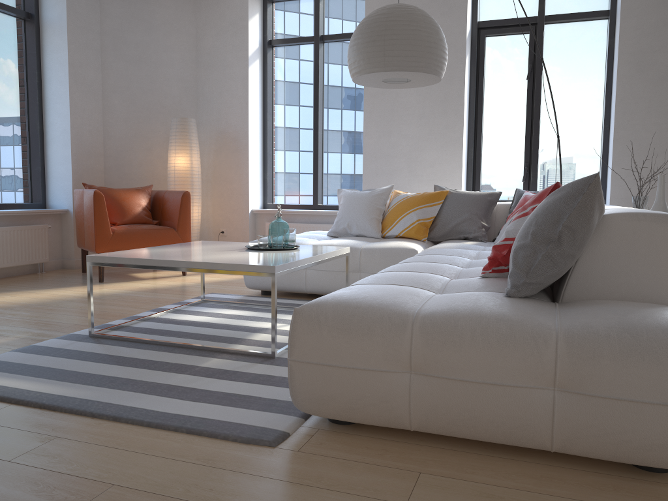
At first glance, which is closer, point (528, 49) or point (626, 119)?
point (626, 119)

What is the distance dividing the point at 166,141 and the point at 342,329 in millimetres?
5132

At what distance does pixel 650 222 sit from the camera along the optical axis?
77.3 inches

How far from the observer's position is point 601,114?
552cm

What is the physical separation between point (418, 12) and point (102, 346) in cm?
247

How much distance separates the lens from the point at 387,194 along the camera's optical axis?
4762mm

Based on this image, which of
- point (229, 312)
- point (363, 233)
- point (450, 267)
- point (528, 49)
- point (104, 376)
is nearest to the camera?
point (104, 376)

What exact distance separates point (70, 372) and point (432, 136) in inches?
162

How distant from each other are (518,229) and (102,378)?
5.95 feet

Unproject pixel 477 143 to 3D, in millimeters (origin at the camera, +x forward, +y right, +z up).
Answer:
(5894, 1459, 1087)

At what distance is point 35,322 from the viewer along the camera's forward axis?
11.3 feet

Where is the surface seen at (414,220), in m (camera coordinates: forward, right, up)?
(4.47, 0.62, 0.23)

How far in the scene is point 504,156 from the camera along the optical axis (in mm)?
5860

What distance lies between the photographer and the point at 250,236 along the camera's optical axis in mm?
6436

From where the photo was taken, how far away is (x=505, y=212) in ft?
15.0

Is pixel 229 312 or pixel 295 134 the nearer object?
pixel 229 312

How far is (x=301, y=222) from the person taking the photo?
6.33 metres

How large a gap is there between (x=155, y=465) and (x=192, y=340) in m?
1.39

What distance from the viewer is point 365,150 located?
5.87 metres

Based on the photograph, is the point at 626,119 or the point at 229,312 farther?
the point at 626,119

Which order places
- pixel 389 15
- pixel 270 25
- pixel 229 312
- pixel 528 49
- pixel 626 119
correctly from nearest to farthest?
pixel 389 15 < pixel 229 312 < pixel 626 119 < pixel 528 49 < pixel 270 25

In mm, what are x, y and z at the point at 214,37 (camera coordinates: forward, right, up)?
(6333, -1311, 2332)

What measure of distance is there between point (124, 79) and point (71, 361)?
14.3ft
